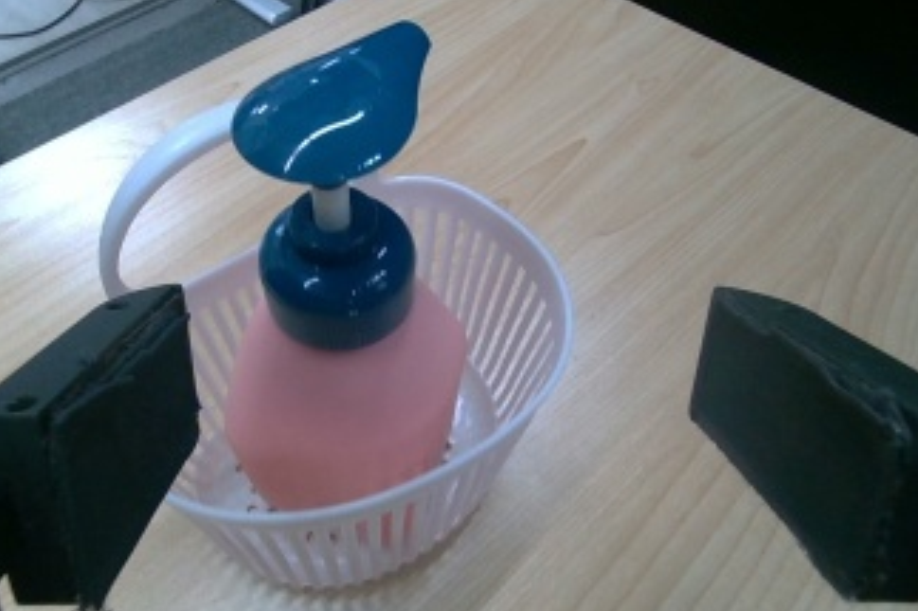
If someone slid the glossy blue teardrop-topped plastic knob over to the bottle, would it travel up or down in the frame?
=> down
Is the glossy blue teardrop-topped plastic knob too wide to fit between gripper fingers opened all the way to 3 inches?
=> No
